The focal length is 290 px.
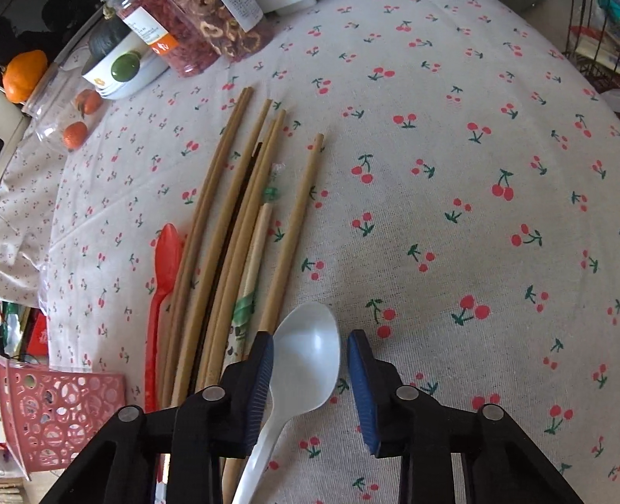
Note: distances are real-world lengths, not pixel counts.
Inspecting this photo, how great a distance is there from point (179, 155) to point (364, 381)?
21.1 cm

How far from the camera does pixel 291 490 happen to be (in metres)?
0.117

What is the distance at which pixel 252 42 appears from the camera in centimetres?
19.7

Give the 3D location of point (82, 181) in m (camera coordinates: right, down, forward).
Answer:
(-0.283, -0.098, 0.264)

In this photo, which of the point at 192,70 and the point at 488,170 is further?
the point at 192,70

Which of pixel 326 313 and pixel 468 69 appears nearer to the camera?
pixel 326 313

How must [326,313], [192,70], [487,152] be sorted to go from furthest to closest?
[192,70] > [487,152] > [326,313]

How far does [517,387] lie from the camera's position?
96 mm

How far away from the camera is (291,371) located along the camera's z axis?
0.348 ft

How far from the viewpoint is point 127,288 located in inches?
7.53

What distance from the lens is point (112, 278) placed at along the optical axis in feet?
0.661

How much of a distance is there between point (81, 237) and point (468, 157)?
0.344m

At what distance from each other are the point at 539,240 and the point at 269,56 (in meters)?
0.237

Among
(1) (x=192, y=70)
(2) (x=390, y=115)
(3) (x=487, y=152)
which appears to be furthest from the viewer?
(1) (x=192, y=70)

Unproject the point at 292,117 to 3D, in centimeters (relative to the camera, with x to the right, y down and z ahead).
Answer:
(-1.3, -9.4, 17.3)

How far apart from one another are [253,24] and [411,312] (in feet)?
0.817

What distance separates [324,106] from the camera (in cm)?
16.6

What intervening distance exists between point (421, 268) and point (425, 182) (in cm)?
4.4

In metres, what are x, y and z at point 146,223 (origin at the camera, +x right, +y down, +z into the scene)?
(-0.129, -0.030, 0.198)

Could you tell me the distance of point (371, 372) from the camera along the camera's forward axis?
76 mm

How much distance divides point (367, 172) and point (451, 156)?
0.047 metres

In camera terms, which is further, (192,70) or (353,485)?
(192,70)

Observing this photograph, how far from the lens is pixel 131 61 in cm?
18.6
